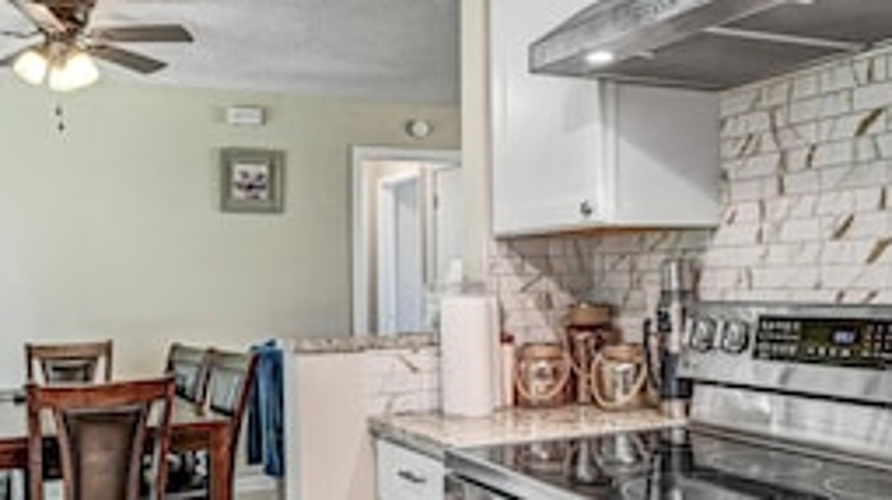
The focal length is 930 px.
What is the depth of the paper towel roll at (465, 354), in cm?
227.3
